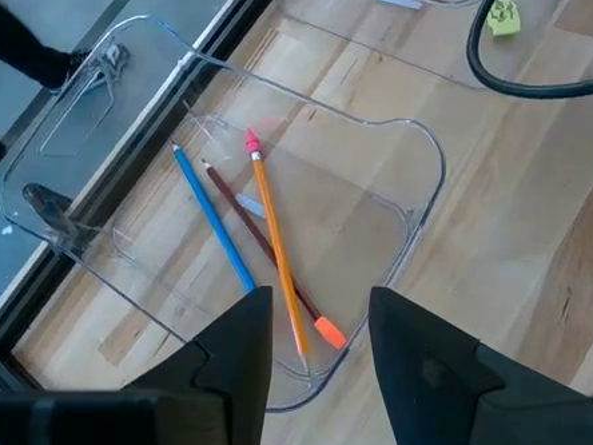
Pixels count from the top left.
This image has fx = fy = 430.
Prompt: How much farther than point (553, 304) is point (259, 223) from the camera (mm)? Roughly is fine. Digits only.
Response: 64

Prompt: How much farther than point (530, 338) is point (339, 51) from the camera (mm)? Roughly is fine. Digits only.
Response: 106

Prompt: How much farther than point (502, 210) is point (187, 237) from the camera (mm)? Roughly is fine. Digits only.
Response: 49

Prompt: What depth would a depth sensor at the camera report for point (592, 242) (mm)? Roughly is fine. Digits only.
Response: 293

